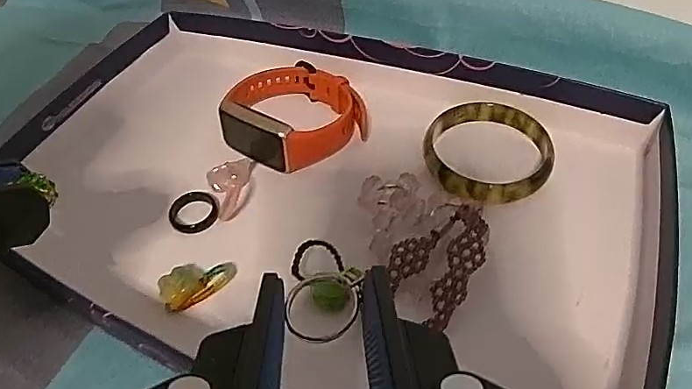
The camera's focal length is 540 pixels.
(1) What's the grasp width for the orange watch seen at <255, 133>? Reply in plain English.
Solution: My estimate is 6.6 cm.
